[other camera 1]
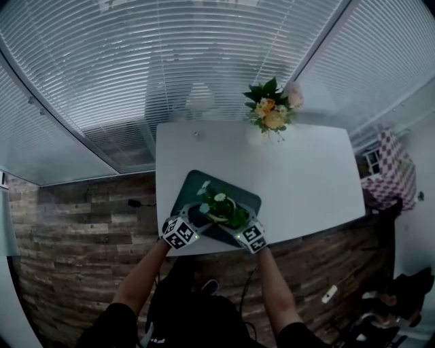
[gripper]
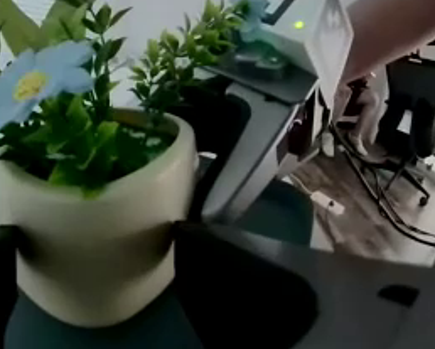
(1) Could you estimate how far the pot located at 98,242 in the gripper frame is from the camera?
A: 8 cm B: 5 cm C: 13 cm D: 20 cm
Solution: A: 8 cm
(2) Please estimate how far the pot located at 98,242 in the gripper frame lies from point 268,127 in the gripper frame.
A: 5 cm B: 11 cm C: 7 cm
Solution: B: 11 cm
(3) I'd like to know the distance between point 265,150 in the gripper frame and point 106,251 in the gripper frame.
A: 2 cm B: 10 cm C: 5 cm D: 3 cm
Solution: B: 10 cm
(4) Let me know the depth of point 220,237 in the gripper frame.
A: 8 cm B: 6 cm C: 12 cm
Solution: A: 8 cm
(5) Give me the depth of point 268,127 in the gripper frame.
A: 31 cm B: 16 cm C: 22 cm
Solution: B: 16 cm
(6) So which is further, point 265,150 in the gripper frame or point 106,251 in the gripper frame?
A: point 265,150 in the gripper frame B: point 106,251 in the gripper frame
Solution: A: point 265,150 in the gripper frame
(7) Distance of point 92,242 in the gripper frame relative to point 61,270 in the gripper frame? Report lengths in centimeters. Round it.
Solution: 2 cm.
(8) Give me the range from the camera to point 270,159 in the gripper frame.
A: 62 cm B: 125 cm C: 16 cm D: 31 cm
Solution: C: 16 cm
